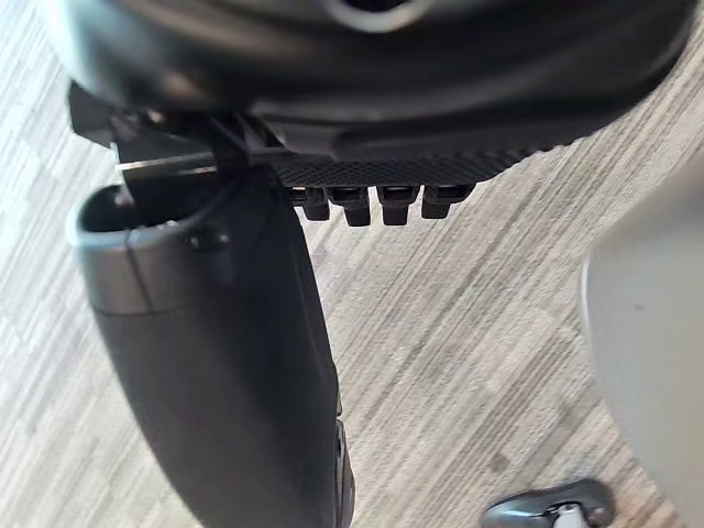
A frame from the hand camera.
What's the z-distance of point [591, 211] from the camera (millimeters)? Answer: Close to 524 mm.
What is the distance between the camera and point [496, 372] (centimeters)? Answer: It's roughly 55.2 cm from the lens.
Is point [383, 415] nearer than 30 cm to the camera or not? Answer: Nope
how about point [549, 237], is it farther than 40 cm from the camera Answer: Yep
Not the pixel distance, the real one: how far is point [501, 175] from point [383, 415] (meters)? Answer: Just about 0.475 m.
